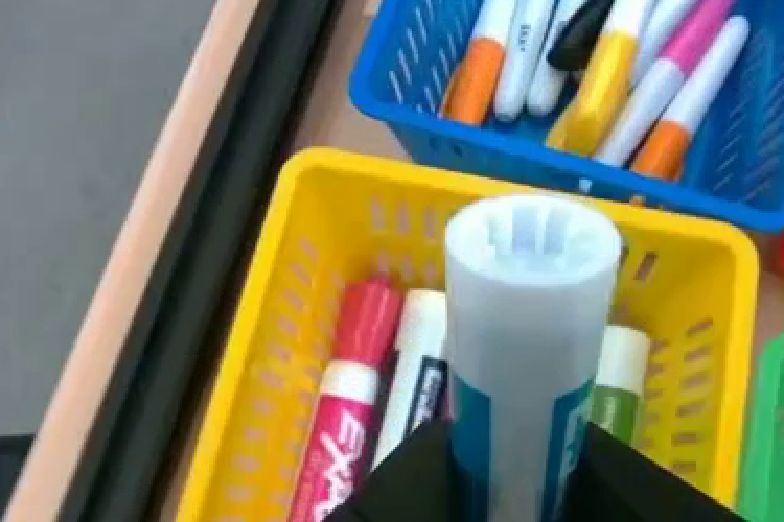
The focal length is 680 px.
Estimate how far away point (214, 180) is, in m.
0.21
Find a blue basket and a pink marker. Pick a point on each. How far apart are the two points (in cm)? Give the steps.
Blue basket: at (745, 184), depth ≈ 18.3 cm
Pink marker: at (331, 472), depth ≈ 18.1 cm
Offset across the image ≈ 13.6 cm
Depth offset = 18.3 - 18.1 = 0.2 cm
Straight-line distance = sqrt(offset across the image^2 + depth offset^2) = sqrt(13.6^2 + 0.2^2) = 13.6 cm
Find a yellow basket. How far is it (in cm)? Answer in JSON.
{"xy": [364, 207], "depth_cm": 17.4}
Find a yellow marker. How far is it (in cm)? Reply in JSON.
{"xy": [605, 86], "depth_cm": 19.5}
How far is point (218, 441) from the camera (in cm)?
14.7
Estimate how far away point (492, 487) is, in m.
0.09
